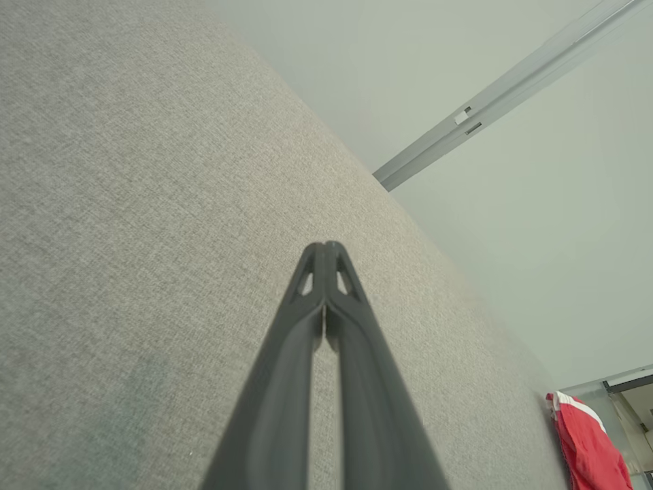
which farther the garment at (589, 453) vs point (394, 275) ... garment at (589, 453)
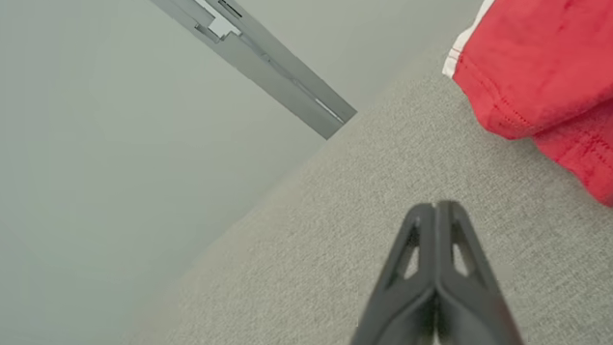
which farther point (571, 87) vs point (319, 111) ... point (319, 111)
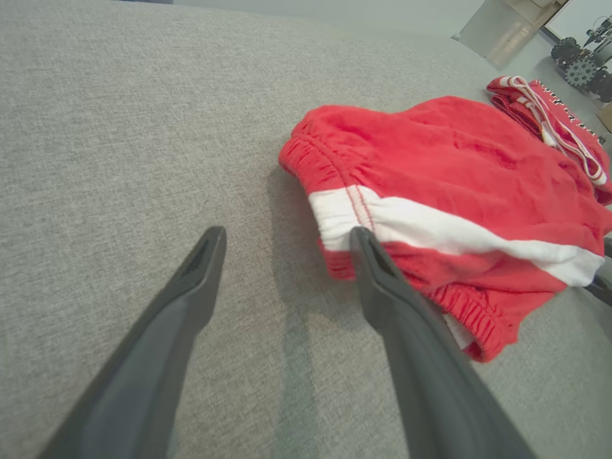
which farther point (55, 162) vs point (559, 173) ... point (559, 173)
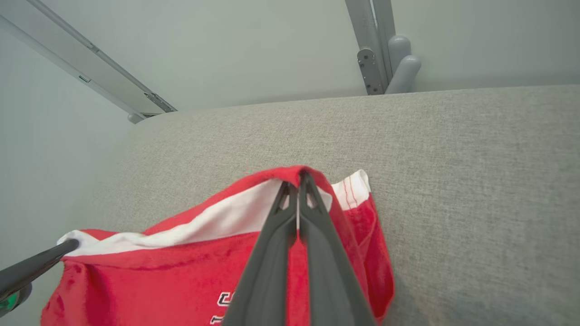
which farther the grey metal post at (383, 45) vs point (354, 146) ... grey metal post at (383, 45)
